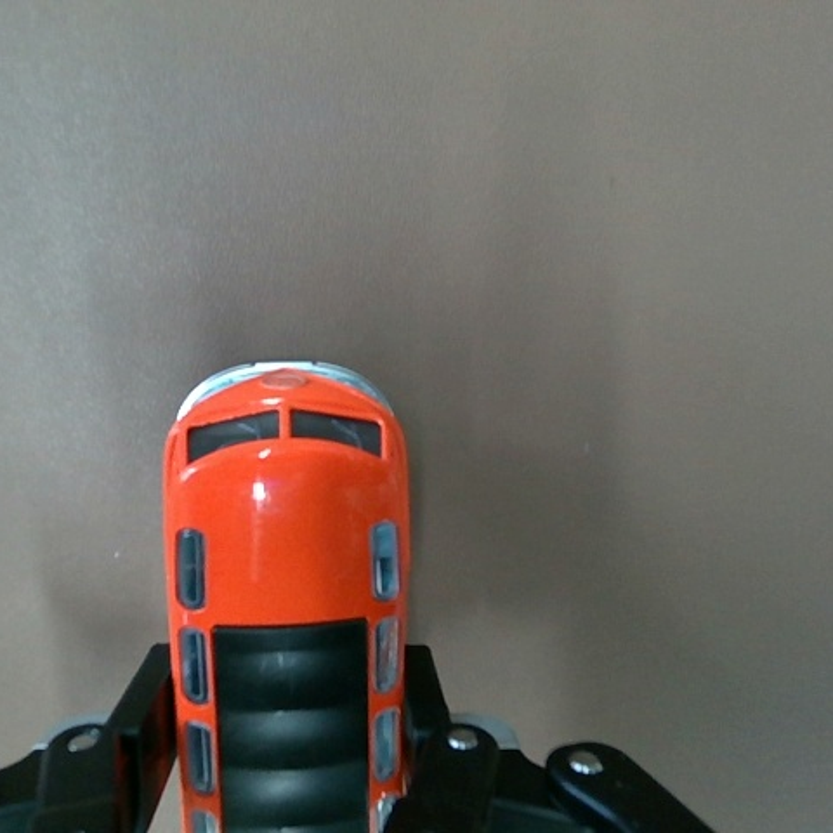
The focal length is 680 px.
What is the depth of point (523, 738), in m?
0.181
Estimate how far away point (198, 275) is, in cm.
15.5
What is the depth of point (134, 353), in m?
0.156
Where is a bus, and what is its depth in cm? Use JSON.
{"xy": [285, 455], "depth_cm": 11.3}
